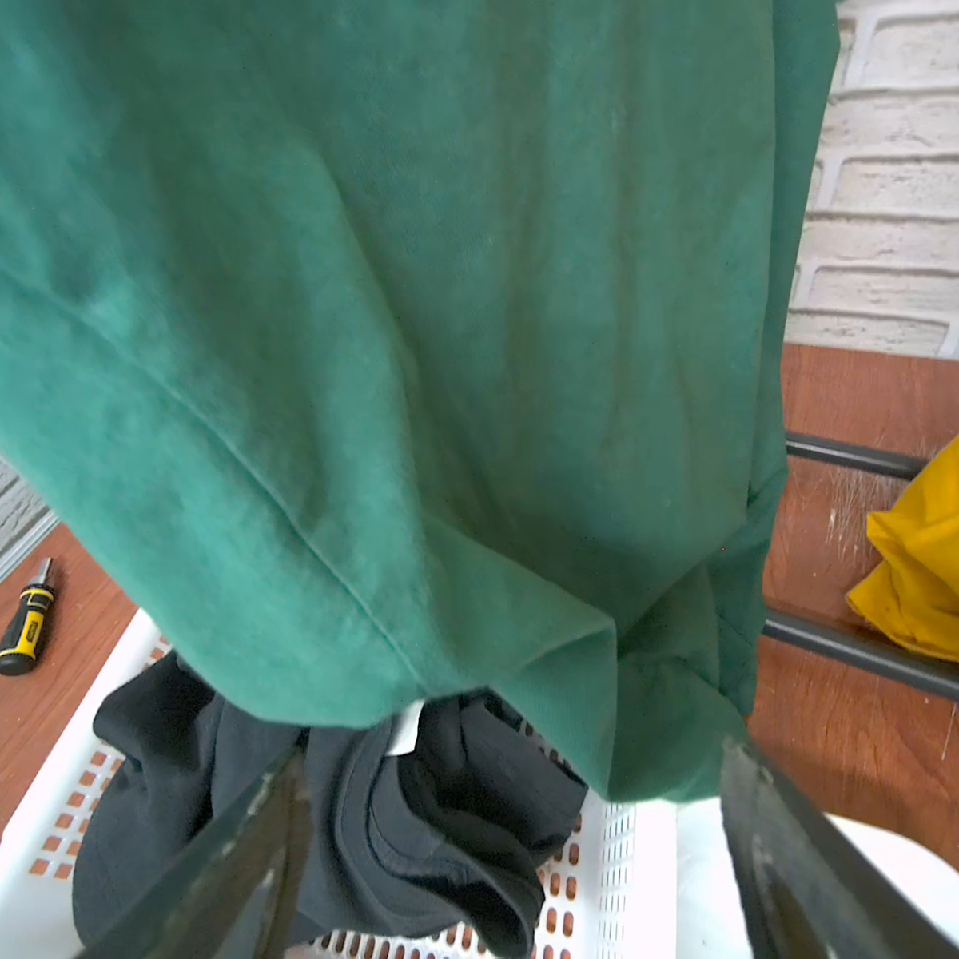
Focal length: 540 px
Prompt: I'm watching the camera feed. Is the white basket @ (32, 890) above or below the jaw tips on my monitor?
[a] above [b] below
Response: [b]

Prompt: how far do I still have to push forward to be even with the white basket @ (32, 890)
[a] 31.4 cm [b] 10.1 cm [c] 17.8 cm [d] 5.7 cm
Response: [b]

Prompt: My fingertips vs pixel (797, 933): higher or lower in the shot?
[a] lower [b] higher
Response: [b]

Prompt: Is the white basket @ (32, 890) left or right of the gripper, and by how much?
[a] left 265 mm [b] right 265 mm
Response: [a]

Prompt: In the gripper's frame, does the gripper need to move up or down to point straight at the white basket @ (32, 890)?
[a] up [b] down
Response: [b]

